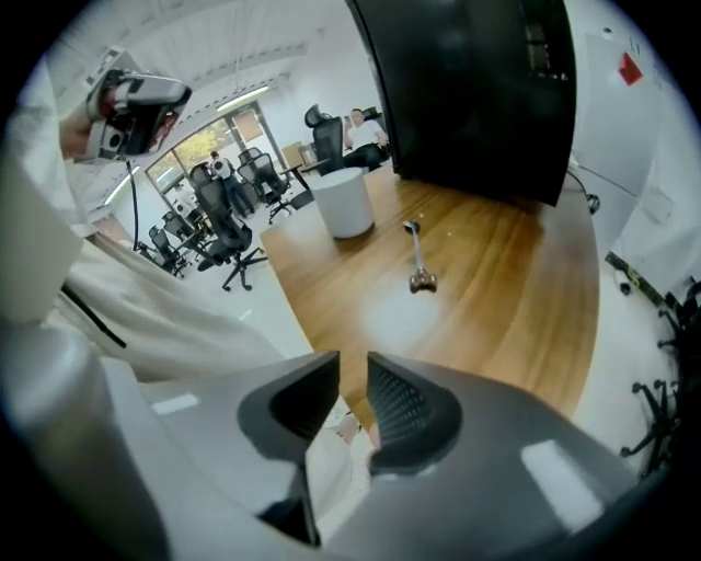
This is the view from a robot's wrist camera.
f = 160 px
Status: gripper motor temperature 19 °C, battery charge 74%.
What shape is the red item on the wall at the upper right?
Roughly a diamond
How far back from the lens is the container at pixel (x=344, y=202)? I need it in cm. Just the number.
22.2
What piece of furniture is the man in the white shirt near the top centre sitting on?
An office chair
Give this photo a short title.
Gripper facing an office table
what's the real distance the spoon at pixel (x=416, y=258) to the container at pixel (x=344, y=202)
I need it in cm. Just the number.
12.6
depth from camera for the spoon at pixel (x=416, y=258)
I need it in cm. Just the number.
20.4
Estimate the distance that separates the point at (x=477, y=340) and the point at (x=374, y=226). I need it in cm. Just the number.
22.5
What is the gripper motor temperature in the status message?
The gripper motor temperature is 19 °C.
